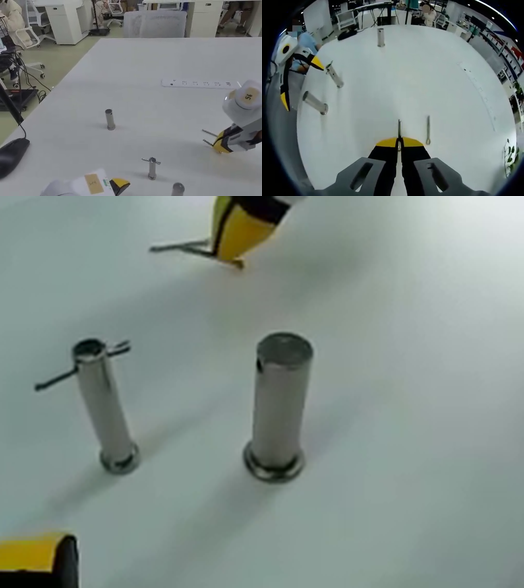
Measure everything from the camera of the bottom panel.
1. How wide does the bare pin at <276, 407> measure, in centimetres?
1.8 centimetres, roughly.
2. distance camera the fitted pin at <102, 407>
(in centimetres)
Approximately 15.2 centimetres.
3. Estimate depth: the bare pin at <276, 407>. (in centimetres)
15.8 centimetres from the camera.
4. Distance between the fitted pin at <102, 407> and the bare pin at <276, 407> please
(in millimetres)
Roughly 66 millimetres in a straight line.
